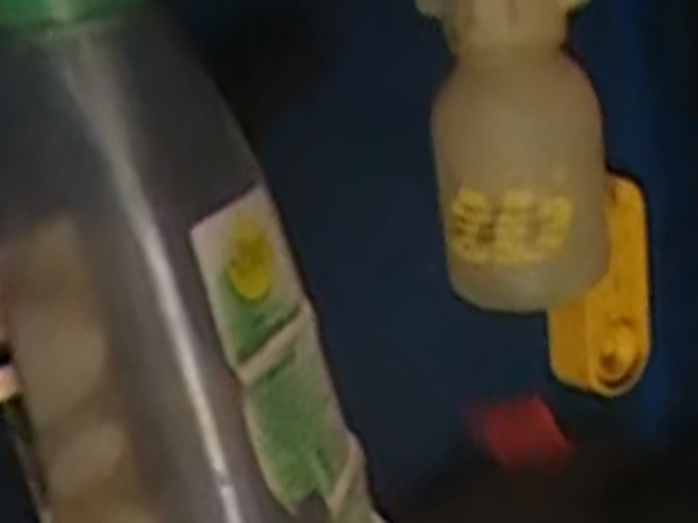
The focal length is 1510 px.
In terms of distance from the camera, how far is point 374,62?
59.0 centimetres

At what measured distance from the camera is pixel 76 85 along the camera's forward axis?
0.858 ft

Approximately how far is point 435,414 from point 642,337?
0.387 ft

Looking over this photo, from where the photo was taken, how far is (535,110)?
1.143 feet

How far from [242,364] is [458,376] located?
42.2 cm

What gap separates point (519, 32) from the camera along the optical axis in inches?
13.49

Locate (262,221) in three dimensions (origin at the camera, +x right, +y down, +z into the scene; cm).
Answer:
(-1.5, -0.7, 27.3)

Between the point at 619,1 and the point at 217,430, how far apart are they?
1.356ft

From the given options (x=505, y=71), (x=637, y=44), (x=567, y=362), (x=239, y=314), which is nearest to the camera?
(x=239, y=314)

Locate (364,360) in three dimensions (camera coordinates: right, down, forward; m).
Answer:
(0.007, 0.045, 0.691)

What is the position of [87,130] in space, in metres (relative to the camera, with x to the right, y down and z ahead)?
(-0.043, -0.021, 0.257)

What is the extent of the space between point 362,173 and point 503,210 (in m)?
0.288

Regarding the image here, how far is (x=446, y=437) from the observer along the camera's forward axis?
69.2 centimetres

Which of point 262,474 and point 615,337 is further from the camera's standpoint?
point 615,337

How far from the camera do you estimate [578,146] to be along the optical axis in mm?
352

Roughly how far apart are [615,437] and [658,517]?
0.146 ft

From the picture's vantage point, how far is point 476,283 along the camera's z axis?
1.198 feet

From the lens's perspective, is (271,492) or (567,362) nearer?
(271,492)

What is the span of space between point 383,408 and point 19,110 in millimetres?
451

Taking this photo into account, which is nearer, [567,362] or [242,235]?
[242,235]

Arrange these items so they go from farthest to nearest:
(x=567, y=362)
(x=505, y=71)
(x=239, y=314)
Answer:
(x=567, y=362)
(x=505, y=71)
(x=239, y=314)

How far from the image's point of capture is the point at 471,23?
34.2cm

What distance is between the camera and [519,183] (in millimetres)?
347
